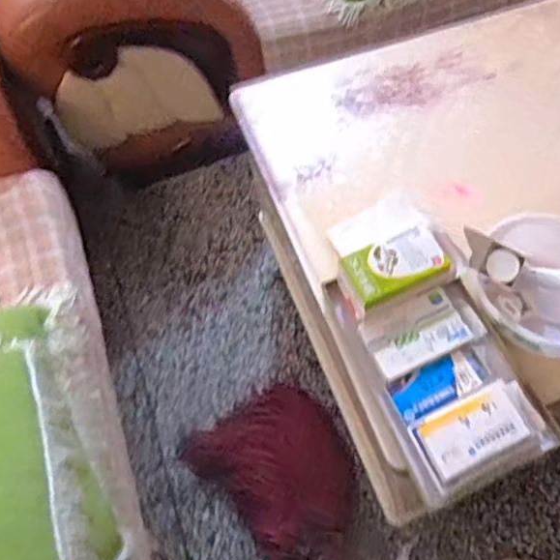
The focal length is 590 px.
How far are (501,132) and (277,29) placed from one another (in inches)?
26.51

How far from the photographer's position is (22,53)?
4.042 feet

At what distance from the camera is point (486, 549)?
42.05 inches

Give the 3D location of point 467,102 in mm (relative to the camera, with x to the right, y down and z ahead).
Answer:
(339, -322, 1015)

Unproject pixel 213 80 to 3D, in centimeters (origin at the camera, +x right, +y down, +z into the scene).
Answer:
(-15.8, -47.8, 140.1)

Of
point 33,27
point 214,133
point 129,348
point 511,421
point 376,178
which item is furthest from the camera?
point 214,133

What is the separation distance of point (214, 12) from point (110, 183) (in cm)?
52.0

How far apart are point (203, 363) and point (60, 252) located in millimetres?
387

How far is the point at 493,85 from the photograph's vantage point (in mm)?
1017

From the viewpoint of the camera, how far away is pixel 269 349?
131.4 centimetres

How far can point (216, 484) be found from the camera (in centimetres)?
119.1

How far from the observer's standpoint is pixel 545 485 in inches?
43.67

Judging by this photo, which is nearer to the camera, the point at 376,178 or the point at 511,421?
the point at 511,421

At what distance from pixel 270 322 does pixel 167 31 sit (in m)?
0.672

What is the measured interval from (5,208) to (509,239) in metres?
0.922

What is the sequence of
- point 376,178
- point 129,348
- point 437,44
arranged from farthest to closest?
point 129,348 → point 437,44 → point 376,178

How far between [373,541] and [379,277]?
0.593 metres

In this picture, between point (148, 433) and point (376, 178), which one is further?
point (148, 433)

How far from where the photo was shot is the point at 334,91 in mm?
1009

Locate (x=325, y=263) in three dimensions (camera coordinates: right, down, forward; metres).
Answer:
(0.068, -0.026, 0.863)

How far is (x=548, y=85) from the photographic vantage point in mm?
999

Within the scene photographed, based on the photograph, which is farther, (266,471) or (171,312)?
(171,312)

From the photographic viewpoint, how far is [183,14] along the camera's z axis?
4.052 ft
